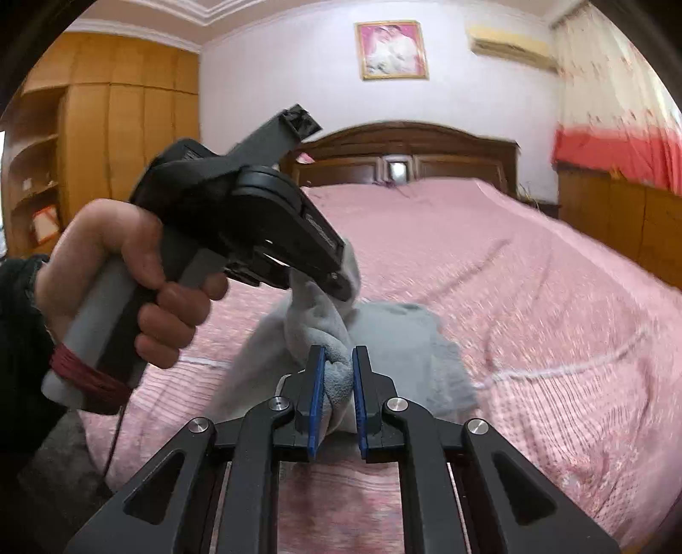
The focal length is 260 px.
Tell me the distance between the camera and the dark wooden headboard at (409, 148). Use cm.
approx. 181 cm

